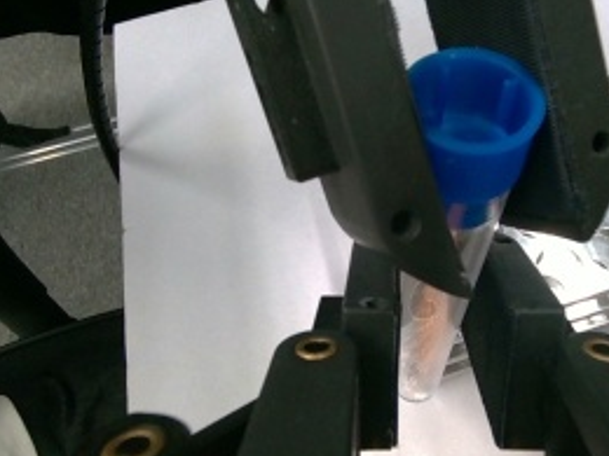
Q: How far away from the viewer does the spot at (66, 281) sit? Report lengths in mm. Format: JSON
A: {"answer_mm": 1186}
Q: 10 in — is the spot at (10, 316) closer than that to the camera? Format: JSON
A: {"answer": false}
